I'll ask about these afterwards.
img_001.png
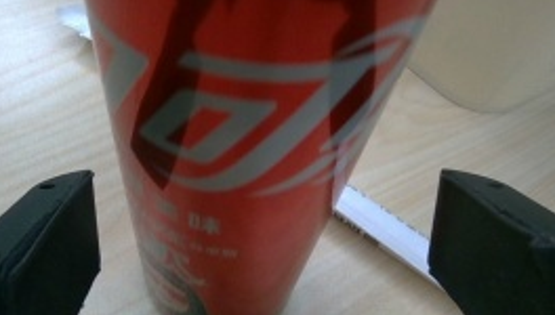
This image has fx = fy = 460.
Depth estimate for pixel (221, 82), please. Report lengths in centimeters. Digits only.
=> 6.3
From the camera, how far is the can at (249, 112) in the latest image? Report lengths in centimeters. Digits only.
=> 6.7
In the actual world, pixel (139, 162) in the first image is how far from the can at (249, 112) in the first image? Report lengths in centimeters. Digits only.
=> 2.9
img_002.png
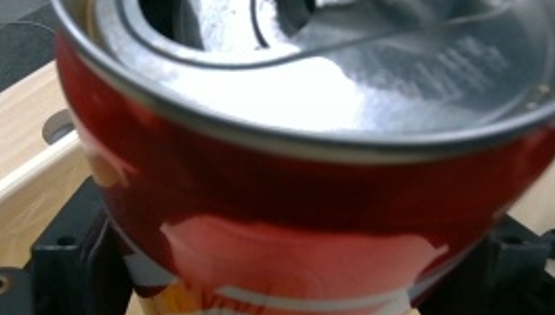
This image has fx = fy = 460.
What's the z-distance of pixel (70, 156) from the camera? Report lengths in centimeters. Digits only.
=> 17.0
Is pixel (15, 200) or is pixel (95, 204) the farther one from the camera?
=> pixel (15, 200)
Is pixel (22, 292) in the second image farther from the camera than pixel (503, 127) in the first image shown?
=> no
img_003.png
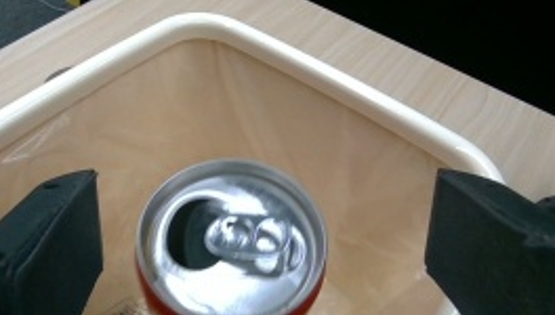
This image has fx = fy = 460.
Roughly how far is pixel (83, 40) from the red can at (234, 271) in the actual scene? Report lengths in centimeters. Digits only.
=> 36.1
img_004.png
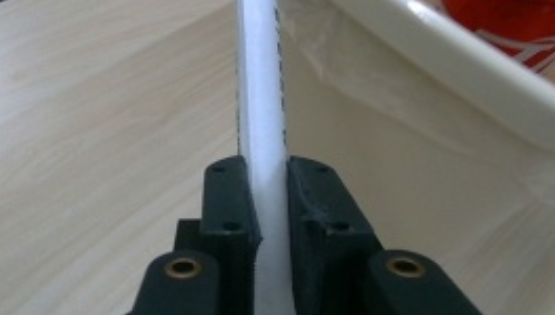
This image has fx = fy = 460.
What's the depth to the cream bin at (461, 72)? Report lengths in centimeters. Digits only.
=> 15.5
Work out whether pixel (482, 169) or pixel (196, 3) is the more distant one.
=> pixel (196, 3)
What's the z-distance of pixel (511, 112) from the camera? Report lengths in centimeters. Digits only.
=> 15.1
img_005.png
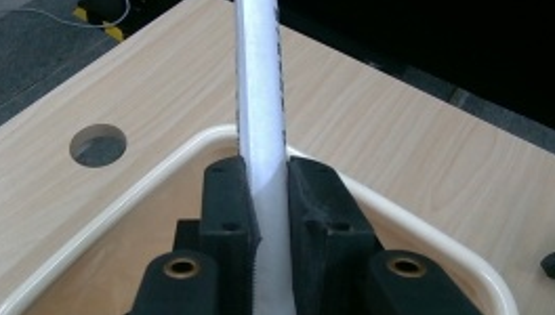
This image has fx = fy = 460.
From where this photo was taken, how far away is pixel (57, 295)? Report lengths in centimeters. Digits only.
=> 17.0
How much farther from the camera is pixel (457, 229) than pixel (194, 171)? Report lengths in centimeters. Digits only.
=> 16.4
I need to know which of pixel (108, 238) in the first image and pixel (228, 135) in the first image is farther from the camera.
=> pixel (108, 238) in the first image
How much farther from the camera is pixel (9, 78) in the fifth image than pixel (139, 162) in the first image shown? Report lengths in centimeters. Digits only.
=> 122.2
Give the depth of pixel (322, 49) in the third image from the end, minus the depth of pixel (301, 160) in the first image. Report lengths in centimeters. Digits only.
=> 36.7
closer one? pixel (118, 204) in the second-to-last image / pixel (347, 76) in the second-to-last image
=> pixel (347, 76) in the second-to-last image
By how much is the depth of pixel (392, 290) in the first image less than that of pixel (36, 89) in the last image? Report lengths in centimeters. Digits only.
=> 111.6
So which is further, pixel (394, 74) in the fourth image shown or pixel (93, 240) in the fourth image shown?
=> pixel (93, 240) in the fourth image shown
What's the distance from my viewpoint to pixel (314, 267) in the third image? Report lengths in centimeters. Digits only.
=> 12.7
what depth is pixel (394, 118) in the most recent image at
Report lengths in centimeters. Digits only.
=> 44.9
